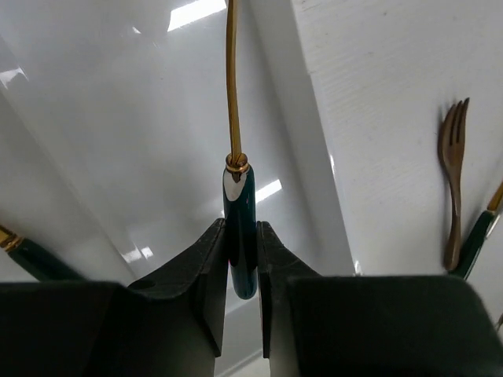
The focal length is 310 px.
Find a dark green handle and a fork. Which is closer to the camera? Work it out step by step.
Dark green handle: pixel (240, 210), depth ≈ 11.4 cm
Fork: pixel (451, 140), depth ≈ 22.7 cm
Comparison: 11.4 < 22.7
Closer to the camera: dark green handle
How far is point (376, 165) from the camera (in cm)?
21.1
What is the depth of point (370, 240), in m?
0.236
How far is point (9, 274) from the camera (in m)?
0.141
